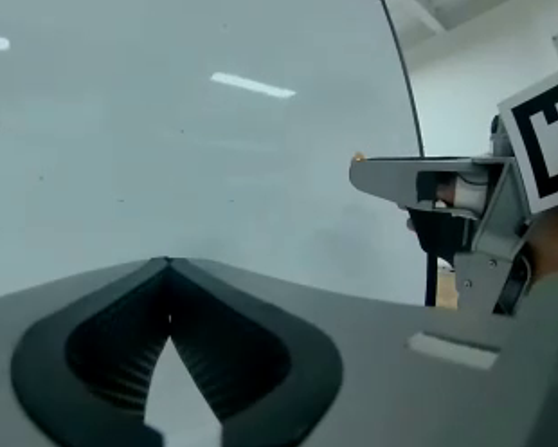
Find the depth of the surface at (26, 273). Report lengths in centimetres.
Approximately 17.7 centimetres.
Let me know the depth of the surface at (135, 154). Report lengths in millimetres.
Approximately 235 millimetres.
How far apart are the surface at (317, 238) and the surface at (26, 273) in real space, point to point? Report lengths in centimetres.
Approximately 35.4 centimetres.
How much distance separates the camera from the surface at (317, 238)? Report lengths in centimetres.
Approximately 41.3 centimetres.
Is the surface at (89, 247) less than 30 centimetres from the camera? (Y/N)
Y.
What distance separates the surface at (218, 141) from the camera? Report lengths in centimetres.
Approximately 29.9 centimetres.
